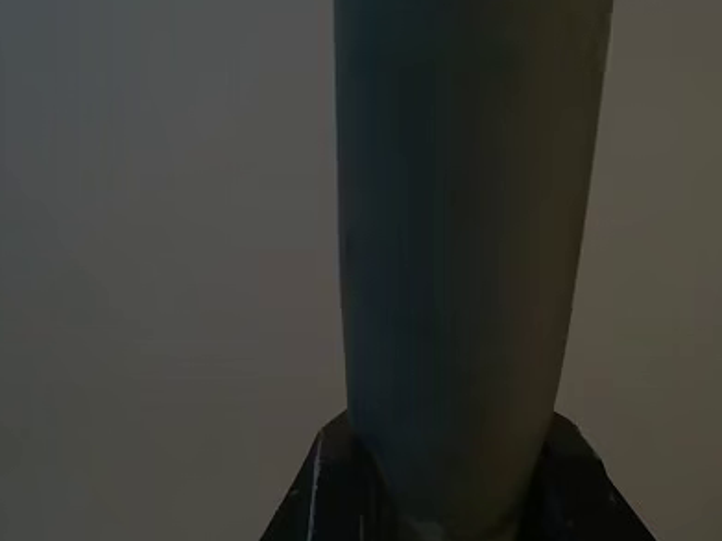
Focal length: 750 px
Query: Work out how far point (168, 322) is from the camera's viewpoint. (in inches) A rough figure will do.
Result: 22 inches
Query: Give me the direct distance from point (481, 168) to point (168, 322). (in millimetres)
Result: 509 millimetres
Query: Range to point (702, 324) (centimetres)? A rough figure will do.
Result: 52 centimetres
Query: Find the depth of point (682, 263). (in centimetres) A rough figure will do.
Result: 50 centimetres
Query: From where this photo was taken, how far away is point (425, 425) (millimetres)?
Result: 75 millimetres
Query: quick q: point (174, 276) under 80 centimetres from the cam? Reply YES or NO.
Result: YES
